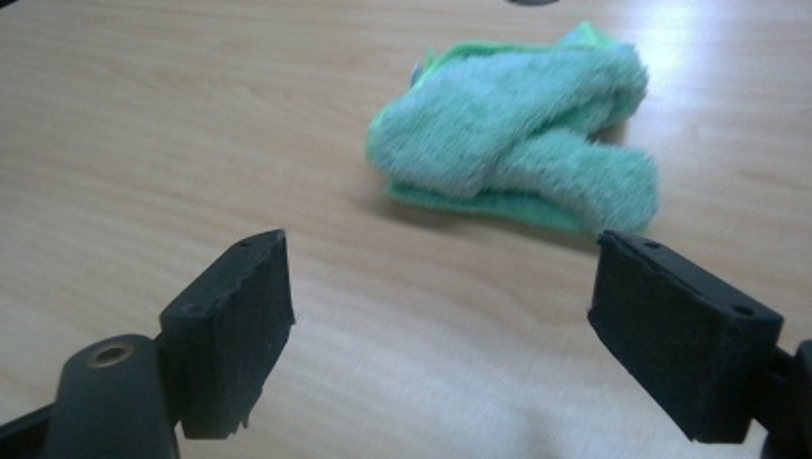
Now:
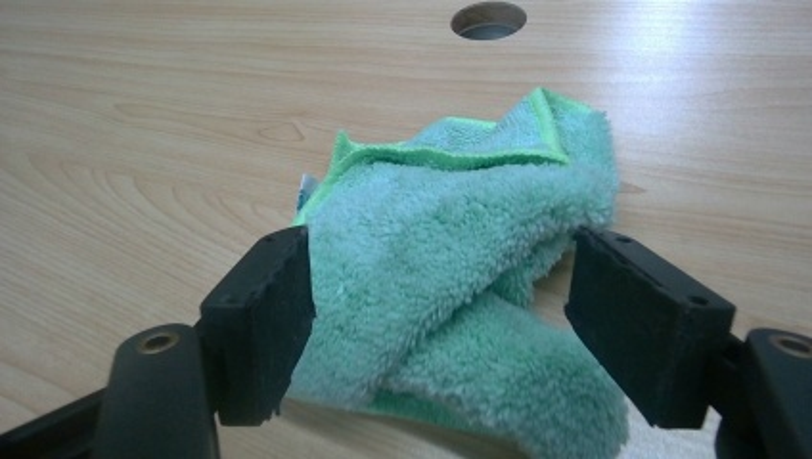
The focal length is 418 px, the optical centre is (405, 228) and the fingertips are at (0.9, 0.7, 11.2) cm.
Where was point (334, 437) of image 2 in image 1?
[442, 230]
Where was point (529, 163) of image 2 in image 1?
[585, 50]
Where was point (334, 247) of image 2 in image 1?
[457, 86]
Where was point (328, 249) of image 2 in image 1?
[453, 88]
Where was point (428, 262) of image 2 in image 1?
[525, 90]
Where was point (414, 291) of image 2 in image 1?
[517, 109]
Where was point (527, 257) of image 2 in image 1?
[588, 103]
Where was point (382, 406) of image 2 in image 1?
[483, 202]
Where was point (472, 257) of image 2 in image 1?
[555, 88]
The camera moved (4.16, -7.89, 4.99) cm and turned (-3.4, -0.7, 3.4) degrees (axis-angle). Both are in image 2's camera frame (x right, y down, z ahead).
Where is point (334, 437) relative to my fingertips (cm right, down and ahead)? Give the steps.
Same point in image 1: (442, 230)
Lens distortion: small
Corrected for the turn = (442, 230) rotated by (3.4, 0.7, -3.4) degrees = (447, 203)
Parallax in y = 203 − 437 = -234 px
Pixels from centre = 203 − 228 = -25 px
Depth = (focal length × move down − pixels from centre × move ahead) ÷ parallax = (418 × (-7.89) − (-25) × 4.99) ÷ (-234) = (-3298.02 − (-124.75)) ÷ (-234) = -3173.27 ÷ (-234) = 13.6 cm
Right of the camera = (x − centre x) × depth ÷ focal length = (334 − 405) × 13.6 ÷ 418 = -2.3 cm
Down from the camera = (y − centre y) × depth ÷ focal length = (437 − 228) × 13.6 ÷ 418 = 6.8 cm
From the fingertips = (right, down, depth) − fingertips = (-2.3, 6.8, 13.6) − (0.9, 0.7, 11.2) = (-3.2, 6.1, 2.4) cm
Is that point where the fingertips would close? no
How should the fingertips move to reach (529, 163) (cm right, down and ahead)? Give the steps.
Same point in image 1: (585, 50)
Lens distortion: small
Corrected for the turn = (585, 50) rotated by (3.4, 0.7, -3.4) degrees = (584, 8)
Parallax in y = 8 − 163 = -155 px
Pixels from centre = 8 − 228 = -220 px
Depth = (focal length × move down − pixels from centre × move ahead) ÷ parallax = (418 × (-7.89) − (-220) × 4.99) ÷ (-155) = (-3298.02 − (-1097.8)) ÷ (-155) = -2200.22 ÷ (-155) = 14.2 cm
Right of the camera = (x − centre x) × depth ÷ focal length = (529 − 405) × 14.2 ÷ 418 = 4.2 cm
Down from the camera = (y − centre y) × depth ÷ focal length = (163 − 228) × 14.2 ÷ 418 = -2.2 cm
From the fingertips = (right, down, depth) − fingertips = (4.2, -2.2, 14.2) − (0.9, 0.7, 11.2) = (3.3, -2.9, 3.0) cm
Is that point where the fingertips would close? no
